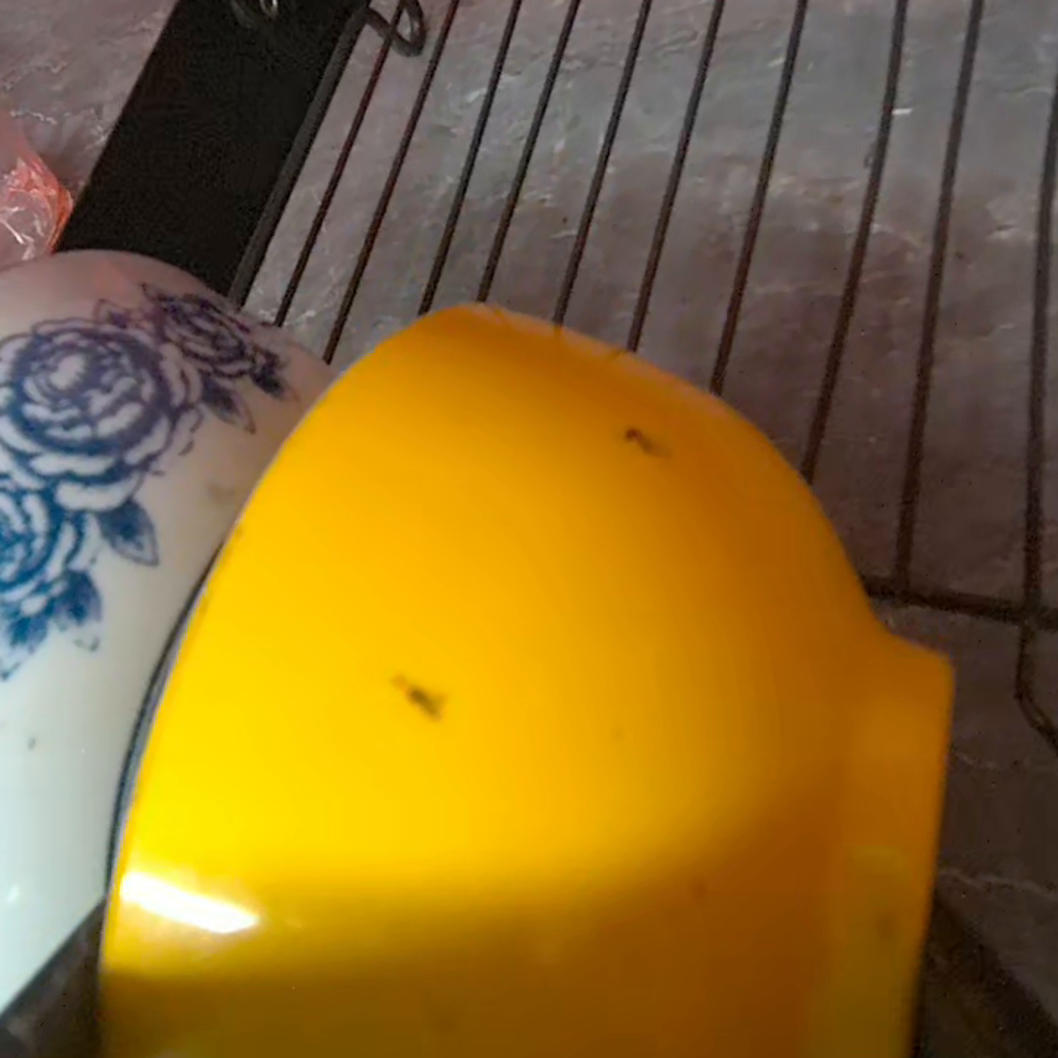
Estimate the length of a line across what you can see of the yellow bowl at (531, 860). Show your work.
Actual size ≈ 6.1 cm
Edge pixels: (141, 771), (931, 878)
Size in pixels = √((931 − 141)² + (878 − 771)²) = 797 px
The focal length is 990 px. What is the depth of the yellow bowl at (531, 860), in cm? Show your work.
Depth = focal length × actual size ÷ size in pixels = 990 × 6.1 ÷ 797 = 7.6 cm
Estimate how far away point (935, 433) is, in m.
0.178
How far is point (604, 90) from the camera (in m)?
0.240
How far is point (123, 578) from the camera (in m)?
0.104
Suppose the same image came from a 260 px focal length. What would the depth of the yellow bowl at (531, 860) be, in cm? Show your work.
Depth = focal length × actual size ÷ size in pixels = 260 × 6.1 ÷ 797 = 2.0 cm
